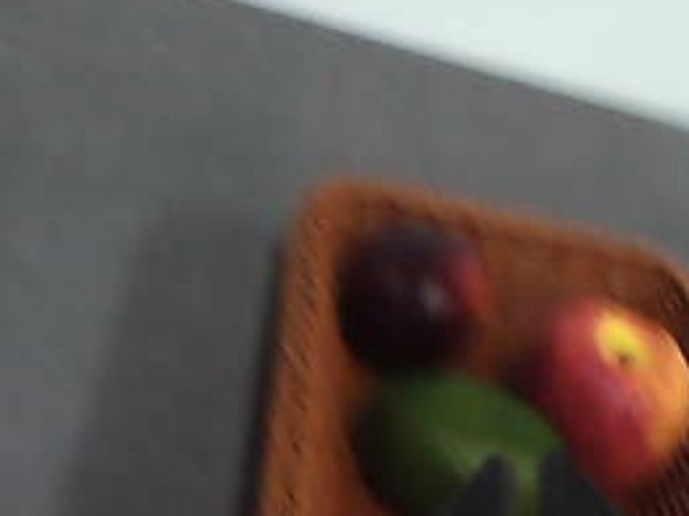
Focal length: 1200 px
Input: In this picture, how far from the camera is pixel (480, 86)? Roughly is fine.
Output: 80 cm
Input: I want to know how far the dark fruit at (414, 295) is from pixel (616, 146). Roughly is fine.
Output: 34 cm
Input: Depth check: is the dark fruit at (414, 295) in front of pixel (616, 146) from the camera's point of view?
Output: Yep
